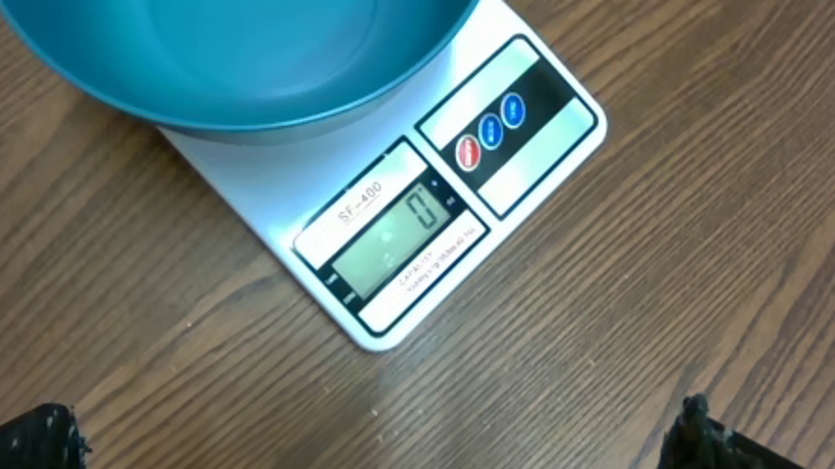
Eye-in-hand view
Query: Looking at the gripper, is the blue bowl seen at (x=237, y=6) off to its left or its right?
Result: Left.
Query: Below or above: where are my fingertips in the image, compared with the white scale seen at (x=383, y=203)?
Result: Below.
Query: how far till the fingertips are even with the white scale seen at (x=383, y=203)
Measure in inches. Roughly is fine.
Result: Approximately 6 inches.
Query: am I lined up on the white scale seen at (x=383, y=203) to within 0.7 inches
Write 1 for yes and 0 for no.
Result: 0
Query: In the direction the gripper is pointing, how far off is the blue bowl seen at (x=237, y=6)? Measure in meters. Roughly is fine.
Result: Approximately 0.19 meters.
